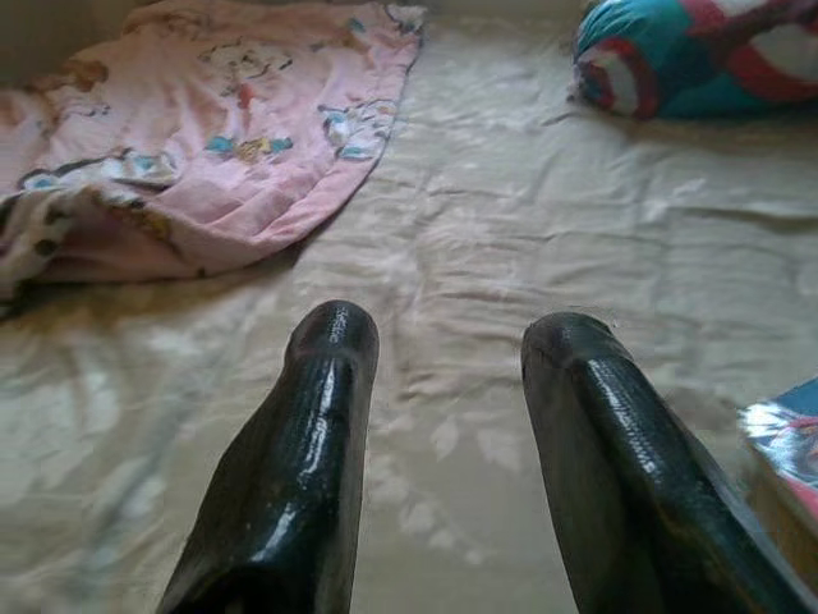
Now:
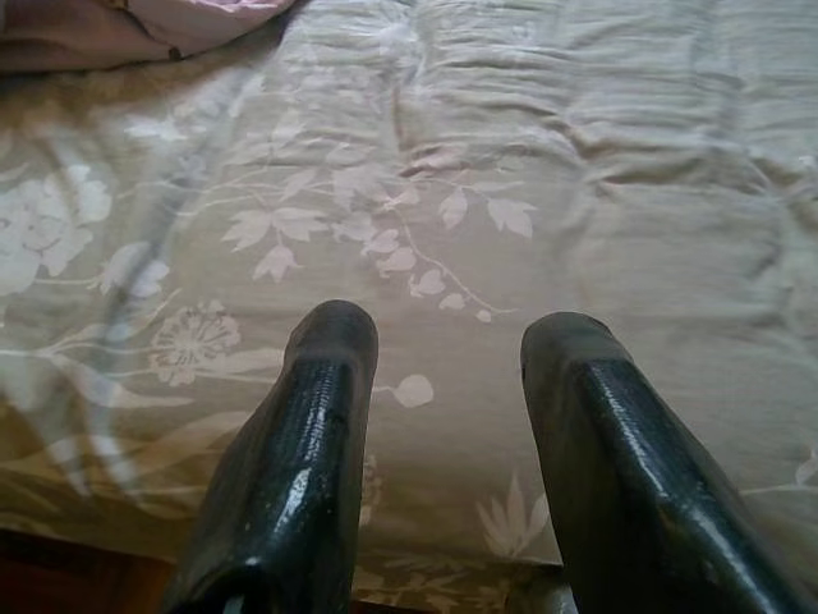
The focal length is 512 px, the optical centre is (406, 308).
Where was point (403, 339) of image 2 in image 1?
[391, 580]
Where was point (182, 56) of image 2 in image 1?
[207, 275]
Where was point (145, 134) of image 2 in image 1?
[163, 348]
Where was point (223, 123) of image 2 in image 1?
[235, 339]
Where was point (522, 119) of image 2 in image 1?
[508, 349]
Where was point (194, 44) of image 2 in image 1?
[220, 265]
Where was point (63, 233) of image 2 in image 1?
[65, 443]
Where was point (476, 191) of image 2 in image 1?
[466, 419]
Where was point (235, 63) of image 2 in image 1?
[253, 282]
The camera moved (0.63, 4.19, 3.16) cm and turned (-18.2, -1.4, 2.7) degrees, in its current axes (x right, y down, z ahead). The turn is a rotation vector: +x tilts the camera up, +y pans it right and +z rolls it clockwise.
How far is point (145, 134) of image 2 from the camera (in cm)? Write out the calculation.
Same point in image 1: (163, 348)
Lens distortion: small
Without the rotation = (163, 348) rotated by (18.2, 1.4, -2.7) degrees = (171, 195)
Disparity in y = 195 − 134 = 61 px
Pixels from centre = 195 − 308 = -113 px
Depth = (focal length × move down − pixels from centre × move ahead) / disparity = (512 × 4.19 − (-113) × 3.16) / 61 = (2145.28 − (-357.08)) / 61 = 2502.36 / 61 = 41.0 cm
